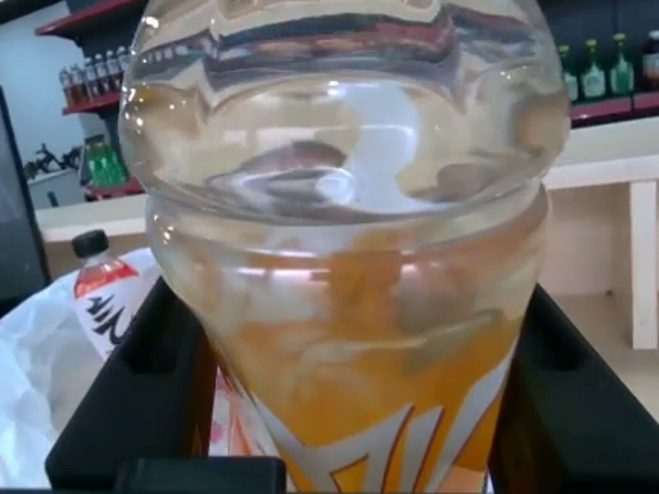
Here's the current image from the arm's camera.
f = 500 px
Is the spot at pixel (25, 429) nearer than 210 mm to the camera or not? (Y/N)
N
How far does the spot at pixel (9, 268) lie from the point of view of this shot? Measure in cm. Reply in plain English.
The distance between the lens and the spot at pixel (9, 268) is 59.7 cm.
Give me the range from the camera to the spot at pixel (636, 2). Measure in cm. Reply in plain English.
The estimated depth of the spot at pixel (636, 2) from the camera is 150.8 cm.
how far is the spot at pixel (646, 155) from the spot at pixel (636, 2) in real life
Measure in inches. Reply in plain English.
The spot at pixel (646, 155) lies at a distance from the spot at pixel (636, 2) of about 57.8 in.
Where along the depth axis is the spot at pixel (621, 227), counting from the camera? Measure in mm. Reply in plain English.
The spot at pixel (621, 227) lies at roughly 423 mm from the camera.
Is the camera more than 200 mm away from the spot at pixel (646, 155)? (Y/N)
Y
